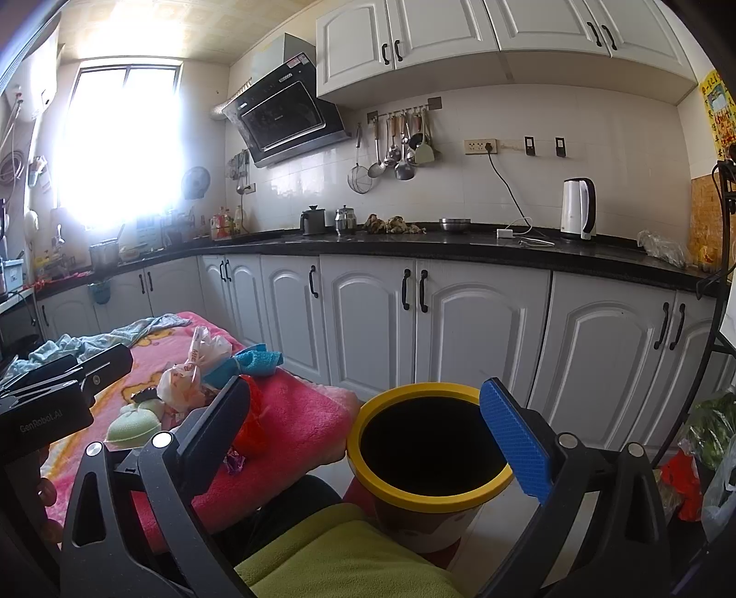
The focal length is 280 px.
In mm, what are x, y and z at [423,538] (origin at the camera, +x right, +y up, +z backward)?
(98, -399, -345)

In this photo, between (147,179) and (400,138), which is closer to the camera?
(400,138)

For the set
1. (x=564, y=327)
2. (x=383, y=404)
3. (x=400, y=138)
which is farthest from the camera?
(x=400, y=138)

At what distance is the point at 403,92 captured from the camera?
111.6 centimetres

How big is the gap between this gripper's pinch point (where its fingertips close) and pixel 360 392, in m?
1.03

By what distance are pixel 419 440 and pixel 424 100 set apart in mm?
1453

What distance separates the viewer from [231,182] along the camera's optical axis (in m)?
2.21

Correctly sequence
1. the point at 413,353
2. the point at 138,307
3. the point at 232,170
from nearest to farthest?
1. the point at 413,353
2. the point at 138,307
3. the point at 232,170

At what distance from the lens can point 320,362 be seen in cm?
119.7

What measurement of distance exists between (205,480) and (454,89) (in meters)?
1.54

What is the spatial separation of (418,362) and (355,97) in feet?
4.25

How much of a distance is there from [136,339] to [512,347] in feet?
3.46

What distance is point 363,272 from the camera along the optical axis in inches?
36.84

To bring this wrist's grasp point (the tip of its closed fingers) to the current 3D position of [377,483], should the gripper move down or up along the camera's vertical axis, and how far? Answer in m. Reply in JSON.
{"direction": "down", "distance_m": 0.187}

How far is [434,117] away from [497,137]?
0.33 meters

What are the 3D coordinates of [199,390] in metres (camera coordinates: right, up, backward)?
(-0.224, -0.119, -0.319)

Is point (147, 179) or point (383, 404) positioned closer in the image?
point (383, 404)

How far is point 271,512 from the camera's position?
0.25 metres

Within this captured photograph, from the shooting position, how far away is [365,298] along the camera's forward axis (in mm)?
960

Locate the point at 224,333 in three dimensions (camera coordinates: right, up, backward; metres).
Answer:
(-0.354, -0.078, -0.640)

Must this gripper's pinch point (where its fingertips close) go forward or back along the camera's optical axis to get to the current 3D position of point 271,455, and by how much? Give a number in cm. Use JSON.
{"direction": "forward", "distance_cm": 15.4}

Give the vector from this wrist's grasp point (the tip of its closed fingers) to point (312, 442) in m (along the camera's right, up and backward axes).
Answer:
(-0.069, -0.139, -0.189)

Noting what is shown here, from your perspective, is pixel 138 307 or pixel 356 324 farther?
pixel 138 307

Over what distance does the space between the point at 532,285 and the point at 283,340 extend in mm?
1106

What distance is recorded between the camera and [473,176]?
1131 millimetres

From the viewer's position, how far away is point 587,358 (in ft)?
1.88

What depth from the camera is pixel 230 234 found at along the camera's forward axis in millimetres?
2047
